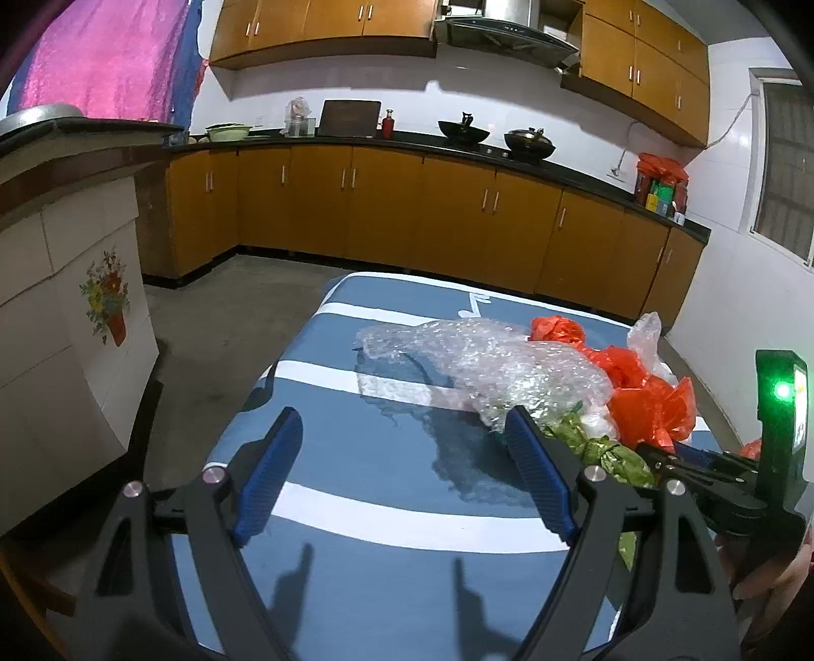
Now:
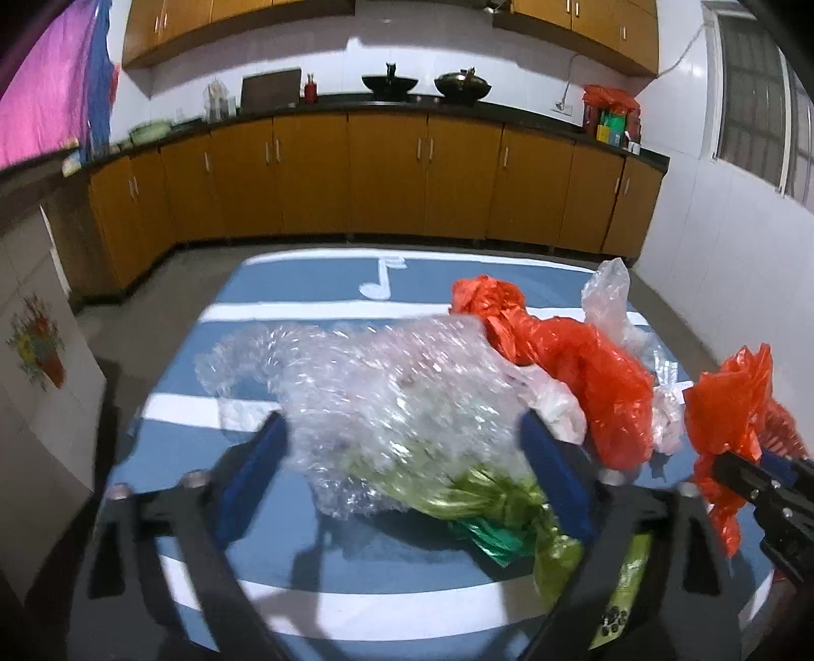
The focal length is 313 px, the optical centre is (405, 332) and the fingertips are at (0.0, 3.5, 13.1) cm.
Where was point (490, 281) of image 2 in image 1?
[564, 319]
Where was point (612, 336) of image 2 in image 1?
[647, 365]
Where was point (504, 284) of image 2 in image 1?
[573, 323]
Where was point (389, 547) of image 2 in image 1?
[492, 489]
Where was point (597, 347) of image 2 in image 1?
[637, 368]
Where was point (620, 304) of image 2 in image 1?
[653, 343]
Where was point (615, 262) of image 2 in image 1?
[652, 314]
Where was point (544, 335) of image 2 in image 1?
[600, 359]
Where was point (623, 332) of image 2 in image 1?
[653, 364]
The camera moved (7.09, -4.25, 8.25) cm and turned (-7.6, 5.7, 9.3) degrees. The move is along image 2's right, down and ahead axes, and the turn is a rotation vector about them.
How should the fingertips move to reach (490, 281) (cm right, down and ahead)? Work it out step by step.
Match in image 1: (564, 319)
Lens distortion: too large to triangulate
Depth by eye ≈ 25.7 cm
Right of the camera ≈ 7.2 cm
Down from the camera ≈ -4.3 cm
From the fingertips = (right, down, depth) − fingertips = (7.2, -4.3, 25.7) − (0.0, 3.5, 13.1) = (7.2, -7.8, 12.6) cm
Between the fingers? no
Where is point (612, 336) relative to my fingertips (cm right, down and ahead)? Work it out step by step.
Match in image 1: (647, 365)
Lens distortion: large, but it has little effect on this depth
With the camera's turn undone = (647, 365) rotated by (7.6, -5.7, -9.3) degrees = (600, 288)
Parallax in y = 288 − 336 = -48 px
Pixels from centre = 288 − 332 = -44 px
Depth = (focal length × move down − pixels from centre × move ahead) ÷ parallax = (313 × (-4.25) − (-44) × 8.25) ÷ (-48) = (-1330.25 − (-363)) ÷ (-48) = -967.25 ÷ (-48) = 20.2 cm
Right of the camera ≈ 15.9 cm
Down from the camera ≈ 0.3 cm
From the fingertips = (right, down, depth) − fingertips = (15.9, 0.3, 20.2) − (0.0, 3.5, 13.1) = (15.9, -3.2, 7.1) cm
Between the fingers? no
